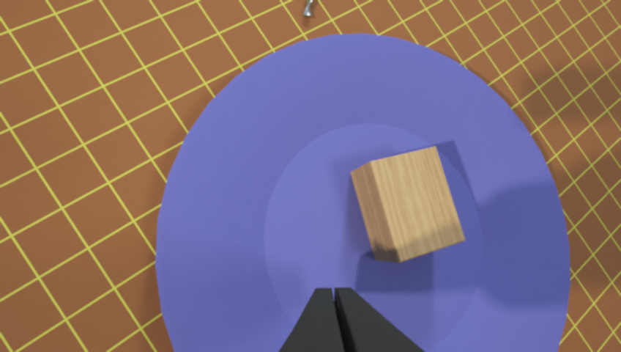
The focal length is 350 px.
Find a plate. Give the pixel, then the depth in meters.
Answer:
(303, 219), 0.186 meters

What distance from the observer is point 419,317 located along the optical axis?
7.57 inches

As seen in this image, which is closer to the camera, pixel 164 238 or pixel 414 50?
pixel 164 238

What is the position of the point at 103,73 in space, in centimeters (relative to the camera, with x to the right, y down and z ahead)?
(-10.6, -5.3, 17.8)

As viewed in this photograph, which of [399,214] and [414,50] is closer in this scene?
[399,214]

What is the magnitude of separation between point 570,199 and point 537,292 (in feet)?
0.259

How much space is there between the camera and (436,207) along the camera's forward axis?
0.175 metres

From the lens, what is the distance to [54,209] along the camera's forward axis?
0.162m

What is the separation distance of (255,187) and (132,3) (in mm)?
121

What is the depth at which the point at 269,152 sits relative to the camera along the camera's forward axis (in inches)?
7.25

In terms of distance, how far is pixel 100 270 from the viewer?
16.2cm

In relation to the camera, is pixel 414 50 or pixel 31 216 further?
pixel 414 50

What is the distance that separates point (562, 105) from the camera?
0.831 feet

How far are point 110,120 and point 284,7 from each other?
119mm

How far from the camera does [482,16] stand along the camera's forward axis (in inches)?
9.83

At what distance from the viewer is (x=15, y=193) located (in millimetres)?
159

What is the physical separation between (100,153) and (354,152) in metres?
0.132

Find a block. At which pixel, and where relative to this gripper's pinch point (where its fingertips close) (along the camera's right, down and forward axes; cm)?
(406, 205), offset (3.7, -4.3, 1.6)

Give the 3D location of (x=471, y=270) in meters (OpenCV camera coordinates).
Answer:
(0.096, 0.056, 0.206)
